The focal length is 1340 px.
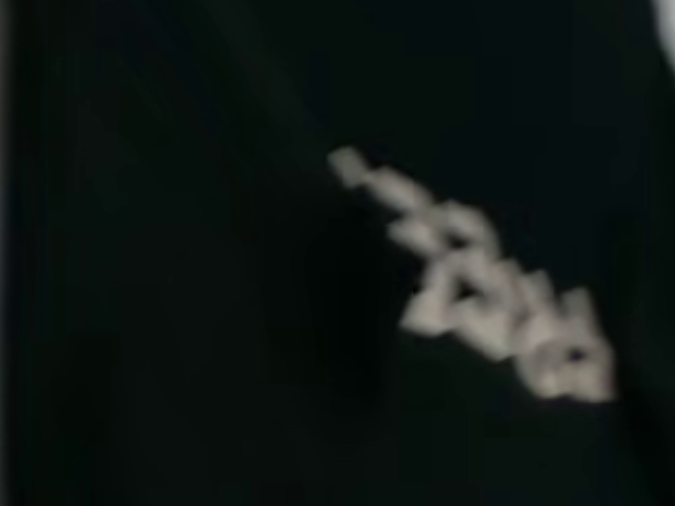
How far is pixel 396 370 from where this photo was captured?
385 mm

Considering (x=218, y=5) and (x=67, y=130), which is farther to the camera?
(x=218, y=5)

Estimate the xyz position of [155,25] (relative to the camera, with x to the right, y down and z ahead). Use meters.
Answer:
(-0.047, -0.059, 0.346)

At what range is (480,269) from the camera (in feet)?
1.489

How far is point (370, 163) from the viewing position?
419mm

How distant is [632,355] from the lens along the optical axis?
0.536 m

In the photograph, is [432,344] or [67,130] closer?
[67,130]

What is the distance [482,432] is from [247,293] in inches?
4.36

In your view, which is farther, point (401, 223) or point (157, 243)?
point (401, 223)

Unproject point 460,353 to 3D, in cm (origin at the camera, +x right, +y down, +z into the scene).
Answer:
(3.8, 3.1, 42.0)

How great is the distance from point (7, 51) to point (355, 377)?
0.130 m

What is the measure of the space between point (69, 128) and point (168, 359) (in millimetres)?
58

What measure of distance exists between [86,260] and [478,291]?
18.5cm

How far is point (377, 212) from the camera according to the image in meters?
0.408

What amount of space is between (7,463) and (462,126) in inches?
10.60

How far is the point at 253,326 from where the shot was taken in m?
0.336

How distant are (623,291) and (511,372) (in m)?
0.125

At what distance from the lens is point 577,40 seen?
0.618m

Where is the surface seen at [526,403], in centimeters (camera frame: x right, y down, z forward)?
(6.1, 5.0, 44.6)

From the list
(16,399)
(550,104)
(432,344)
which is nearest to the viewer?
(16,399)

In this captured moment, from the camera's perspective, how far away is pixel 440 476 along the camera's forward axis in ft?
1.264

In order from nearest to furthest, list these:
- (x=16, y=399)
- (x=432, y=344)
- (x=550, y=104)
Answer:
(x=16, y=399), (x=432, y=344), (x=550, y=104)

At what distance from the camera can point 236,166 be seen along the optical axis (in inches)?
13.93
